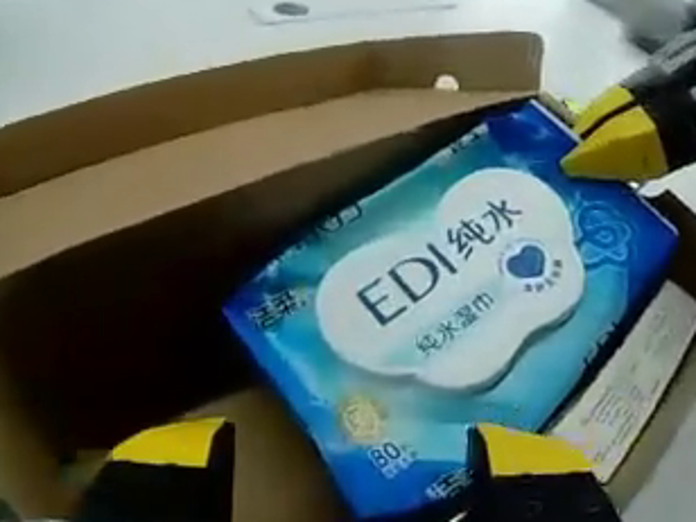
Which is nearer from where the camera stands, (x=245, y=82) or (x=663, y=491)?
(x=663, y=491)

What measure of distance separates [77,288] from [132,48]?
1.115ft

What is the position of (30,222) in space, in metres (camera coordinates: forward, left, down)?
(0.162, 0.129, -0.012)

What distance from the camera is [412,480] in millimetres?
135

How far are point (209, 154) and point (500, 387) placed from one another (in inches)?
6.80

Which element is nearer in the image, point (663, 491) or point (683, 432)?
point (663, 491)

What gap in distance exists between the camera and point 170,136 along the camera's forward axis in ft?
0.90

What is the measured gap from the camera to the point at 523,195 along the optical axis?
0.19 metres

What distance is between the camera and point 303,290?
6.77 inches

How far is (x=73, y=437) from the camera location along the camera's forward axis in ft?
0.55

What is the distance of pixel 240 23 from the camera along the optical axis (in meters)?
0.43

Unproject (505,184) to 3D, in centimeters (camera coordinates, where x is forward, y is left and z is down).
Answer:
(19.2, -6.7, -3.2)

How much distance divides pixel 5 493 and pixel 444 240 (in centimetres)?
16.9

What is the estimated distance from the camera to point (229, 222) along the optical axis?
0.16 meters

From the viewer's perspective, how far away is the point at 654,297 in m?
0.19

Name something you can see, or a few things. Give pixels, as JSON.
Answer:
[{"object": "brown cardboard shoe box", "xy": [37, 186]}]

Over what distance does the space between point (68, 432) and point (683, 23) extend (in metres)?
1.22

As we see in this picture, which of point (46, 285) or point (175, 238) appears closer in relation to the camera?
point (46, 285)
